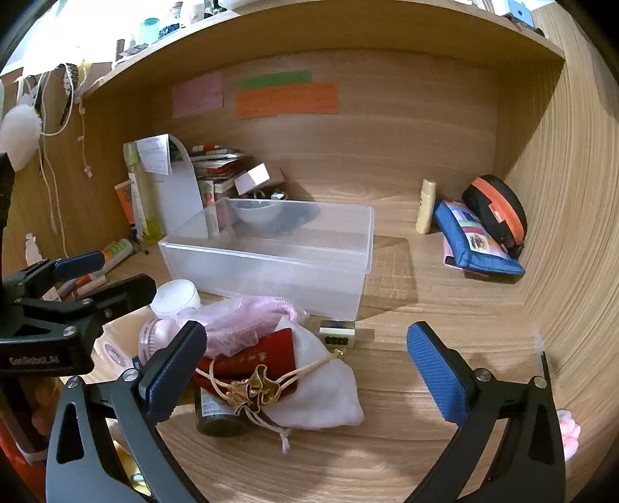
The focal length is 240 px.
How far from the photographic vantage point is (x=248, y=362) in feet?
0.486

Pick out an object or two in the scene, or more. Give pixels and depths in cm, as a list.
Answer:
- blue pouch (476, 244): 26.7 cm
- dark bottle (217, 418): 12.8 cm

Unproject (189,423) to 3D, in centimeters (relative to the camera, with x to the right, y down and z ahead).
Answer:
(-10.0, 14.4, 15.2)

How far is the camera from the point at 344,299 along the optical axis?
0.239m

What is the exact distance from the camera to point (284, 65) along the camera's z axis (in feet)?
1.128

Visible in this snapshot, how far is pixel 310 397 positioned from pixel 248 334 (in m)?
0.062

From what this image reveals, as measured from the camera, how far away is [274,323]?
8.09 inches

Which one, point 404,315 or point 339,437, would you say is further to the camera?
point 404,315

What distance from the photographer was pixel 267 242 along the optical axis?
1.349ft

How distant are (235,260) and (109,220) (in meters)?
0.395

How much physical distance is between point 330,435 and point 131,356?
0.593 ft

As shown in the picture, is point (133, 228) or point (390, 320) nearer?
point (390, 320)

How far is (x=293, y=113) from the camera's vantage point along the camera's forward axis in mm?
396

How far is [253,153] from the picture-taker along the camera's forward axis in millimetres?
458

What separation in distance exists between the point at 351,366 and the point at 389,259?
0.195m

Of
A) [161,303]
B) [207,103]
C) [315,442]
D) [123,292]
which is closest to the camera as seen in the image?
[123,292]

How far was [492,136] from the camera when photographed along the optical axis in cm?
30.7

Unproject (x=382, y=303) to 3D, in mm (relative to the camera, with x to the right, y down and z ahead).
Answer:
(93, 55, 274)
